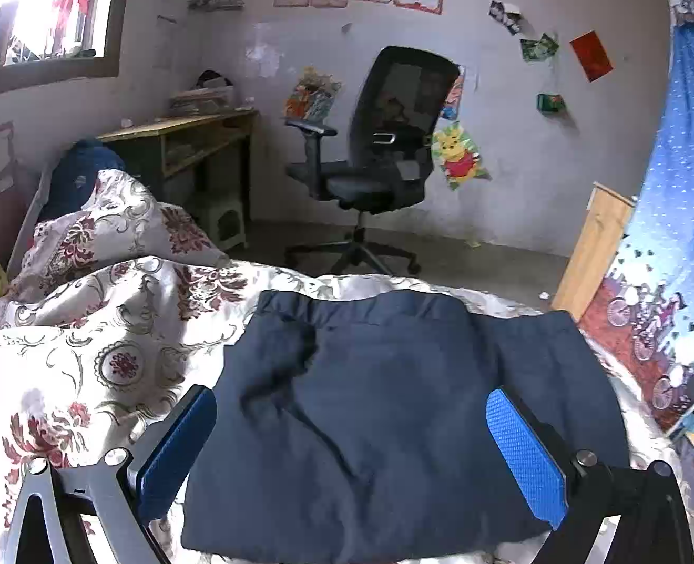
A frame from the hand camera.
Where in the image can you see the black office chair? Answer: (378, 161)
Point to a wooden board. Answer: (594, 250)
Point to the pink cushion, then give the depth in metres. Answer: Not found.
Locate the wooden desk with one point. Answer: (184, 145)
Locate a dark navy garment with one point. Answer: (389, 423)
